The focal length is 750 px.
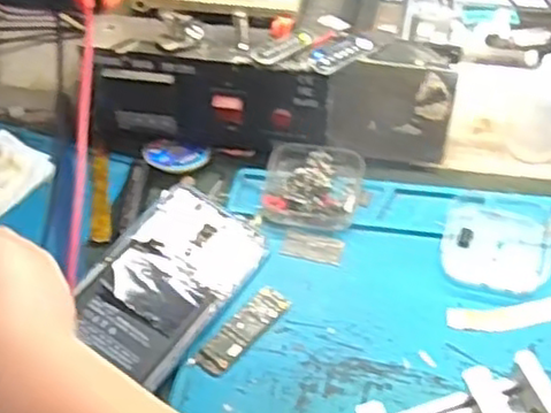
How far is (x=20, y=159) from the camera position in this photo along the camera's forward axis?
0.532 meters

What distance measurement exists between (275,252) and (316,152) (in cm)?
8.1

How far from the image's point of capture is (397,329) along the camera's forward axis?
435mm

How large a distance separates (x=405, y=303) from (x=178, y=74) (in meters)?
0.205

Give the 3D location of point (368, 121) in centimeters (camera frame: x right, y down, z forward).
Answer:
(6.4, -5.8, 51.0)

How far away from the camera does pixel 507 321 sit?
43.0cm

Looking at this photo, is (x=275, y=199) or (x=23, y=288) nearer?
(x=23, y=288)

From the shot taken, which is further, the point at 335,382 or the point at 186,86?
the point at 186,86

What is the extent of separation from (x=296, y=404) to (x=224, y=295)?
80 mm

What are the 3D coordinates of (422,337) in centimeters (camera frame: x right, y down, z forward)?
(8.5, 7.6, 43.0)

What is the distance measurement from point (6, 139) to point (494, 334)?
14.05 inches

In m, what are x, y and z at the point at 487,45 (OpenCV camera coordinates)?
(0.172, -0.131, 0.604)

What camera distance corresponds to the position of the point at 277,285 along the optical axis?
17.97 inches

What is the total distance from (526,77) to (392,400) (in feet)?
0.754

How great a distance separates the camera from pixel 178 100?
19.74 inches

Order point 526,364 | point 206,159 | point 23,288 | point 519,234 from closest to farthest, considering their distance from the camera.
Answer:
point 23,288 < point 526,364 < point 519,234 < point 206,159

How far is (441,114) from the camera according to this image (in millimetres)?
497

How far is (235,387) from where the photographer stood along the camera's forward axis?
0.415m

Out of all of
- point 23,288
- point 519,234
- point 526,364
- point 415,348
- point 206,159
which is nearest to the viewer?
point 23,288

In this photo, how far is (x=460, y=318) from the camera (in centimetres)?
43.1

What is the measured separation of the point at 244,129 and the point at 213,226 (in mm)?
83

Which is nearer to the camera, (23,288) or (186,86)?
(23,288)

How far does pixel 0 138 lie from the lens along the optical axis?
537mm
